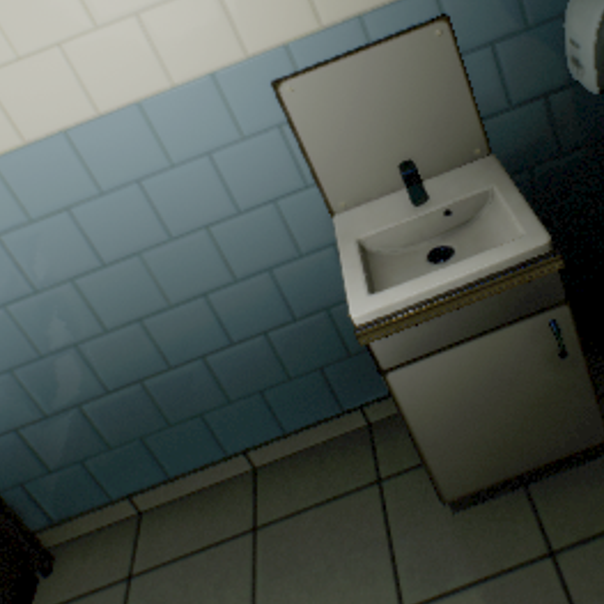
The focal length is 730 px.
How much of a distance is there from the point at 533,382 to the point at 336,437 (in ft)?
3.52

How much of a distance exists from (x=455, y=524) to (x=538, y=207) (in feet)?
3.70

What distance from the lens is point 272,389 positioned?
3.03 metres

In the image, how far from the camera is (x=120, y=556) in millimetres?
3217

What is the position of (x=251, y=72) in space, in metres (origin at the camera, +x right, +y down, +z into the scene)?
(-0.16, -0.73, 2.26)

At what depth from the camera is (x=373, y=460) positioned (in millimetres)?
3010

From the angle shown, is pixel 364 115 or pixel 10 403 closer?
pixel 364 115

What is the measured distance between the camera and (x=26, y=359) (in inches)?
113

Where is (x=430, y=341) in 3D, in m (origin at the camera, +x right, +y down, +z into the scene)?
(0.38, 0.10, 2.18)

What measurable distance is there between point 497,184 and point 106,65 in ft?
4.17

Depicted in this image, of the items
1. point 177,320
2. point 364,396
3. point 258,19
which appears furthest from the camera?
point 364,396

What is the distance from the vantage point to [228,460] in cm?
321

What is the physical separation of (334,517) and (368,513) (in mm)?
134

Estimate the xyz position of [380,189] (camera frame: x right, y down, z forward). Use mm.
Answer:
(279, -402, 2517)

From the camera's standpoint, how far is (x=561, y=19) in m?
2.19

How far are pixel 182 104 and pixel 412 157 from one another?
0.78 metres

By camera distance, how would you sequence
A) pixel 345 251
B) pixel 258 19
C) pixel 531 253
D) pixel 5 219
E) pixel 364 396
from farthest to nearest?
pixel 364 396 → pixel 5 219 → pixel 345 251 → pixel 258 19 → pixel 531 253

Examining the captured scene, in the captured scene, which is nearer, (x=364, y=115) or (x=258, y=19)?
(x=258, y=19)

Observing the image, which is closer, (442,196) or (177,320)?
(442,196)

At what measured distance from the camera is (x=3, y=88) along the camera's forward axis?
2269mm

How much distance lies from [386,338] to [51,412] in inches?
58.1

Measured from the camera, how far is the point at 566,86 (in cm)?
233

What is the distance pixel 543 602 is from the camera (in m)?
2.34
